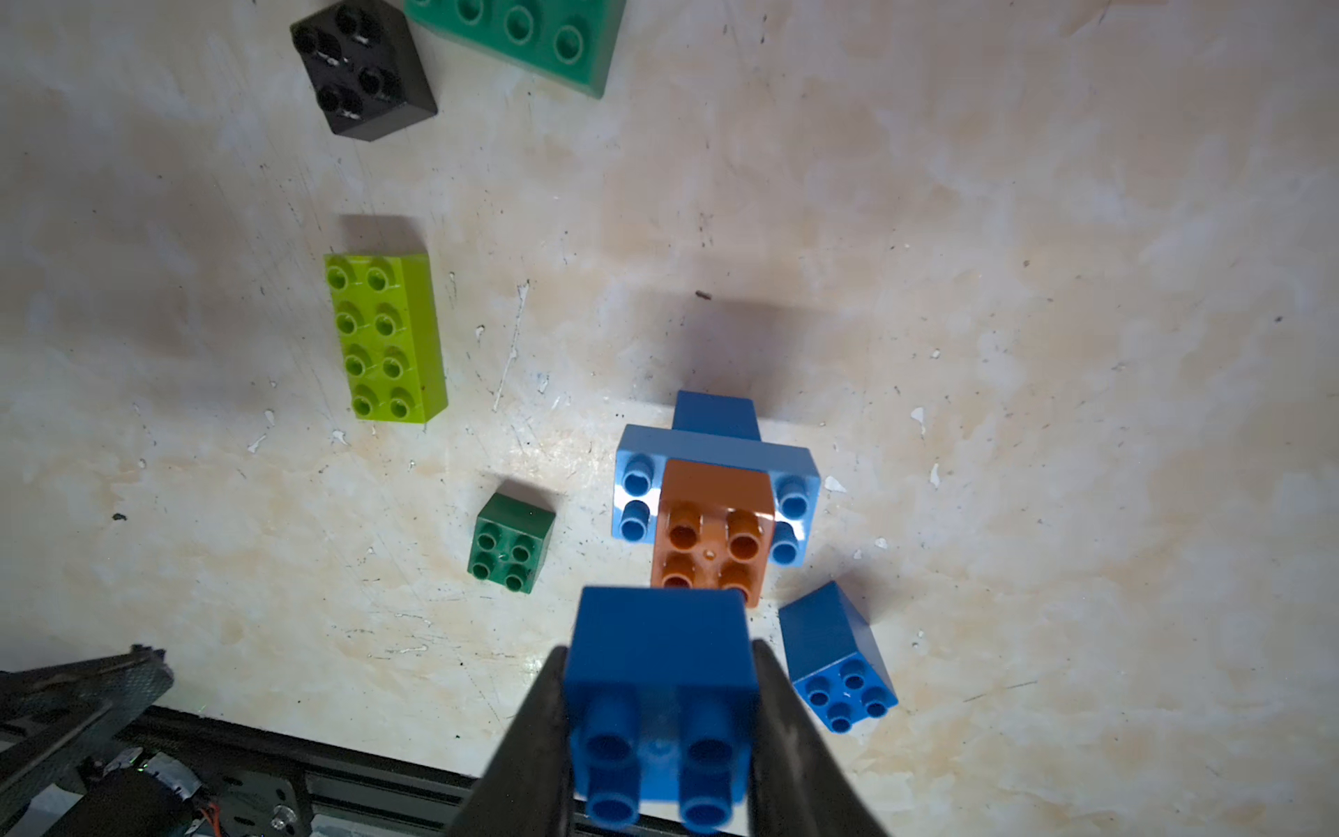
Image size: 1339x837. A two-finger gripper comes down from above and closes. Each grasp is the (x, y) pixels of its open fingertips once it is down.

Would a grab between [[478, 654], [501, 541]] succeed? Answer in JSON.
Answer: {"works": false, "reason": "finger_hits_object"}

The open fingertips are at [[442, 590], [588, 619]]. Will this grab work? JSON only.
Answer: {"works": false, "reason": "misses"}

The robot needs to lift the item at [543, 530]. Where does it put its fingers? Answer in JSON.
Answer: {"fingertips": [[463, 518], [570, 555]]}

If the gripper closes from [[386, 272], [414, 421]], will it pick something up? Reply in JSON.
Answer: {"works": false, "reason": "finger_hits_object"}

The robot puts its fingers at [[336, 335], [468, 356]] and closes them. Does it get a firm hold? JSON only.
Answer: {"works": true}

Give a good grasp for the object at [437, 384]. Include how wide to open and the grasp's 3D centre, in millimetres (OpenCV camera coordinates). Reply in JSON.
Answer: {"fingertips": [[319, 334], [481, 331]], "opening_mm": 74, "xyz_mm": [-109, -28, 199]}

